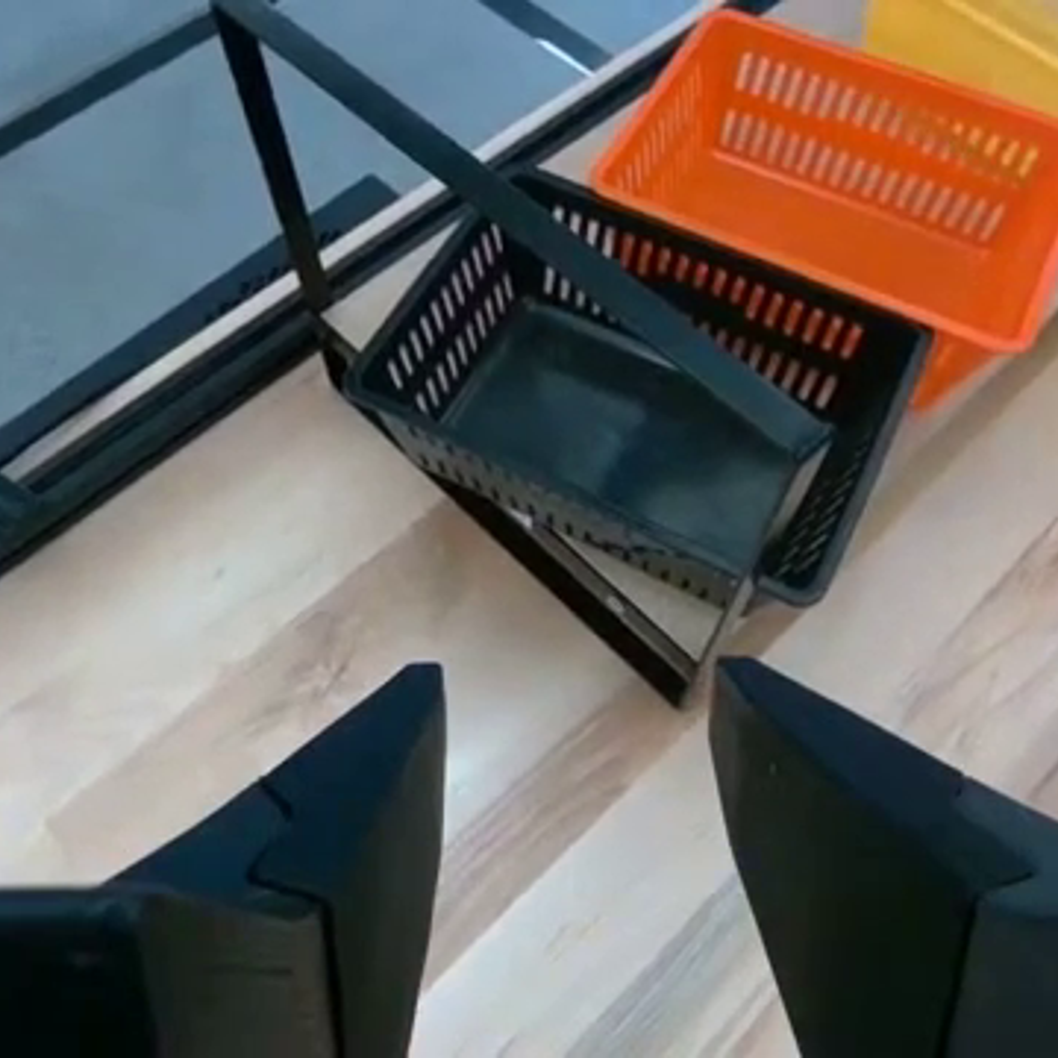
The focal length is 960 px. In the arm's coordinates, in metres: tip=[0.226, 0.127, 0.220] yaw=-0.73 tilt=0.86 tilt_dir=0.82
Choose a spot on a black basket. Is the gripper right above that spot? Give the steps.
Black basket: pixel (612, 427)
Where the gripper would land: (513, 944)
Error right in the image ≈ 0.039 m
Error up in the image ≈ 0.174 m
Image right, in the arm's axes = (cos(yaw), sin(yaw)) = (cos(-0.73), sin(-0.73)) = (0.745, -0.667)
Image up, in the arm's axes = (-sin(yaw), cos(yaw)) = (0.667, 0.745)
Move = error right · image right + error up · image up = 0.039 · (0.745, -0.667) + 0.174 · (0.667, 0.745) = (0.145, 0.104) m
New position = tip + move = (0.226, 0.127) + (0.145, 0.104) = (0.371, 0.231) m
Length of the move = √(0.145² + 0.104²) = 0.178 m
Lined up (within 0.02 m)? 0.178 ≥ 0.02, so no
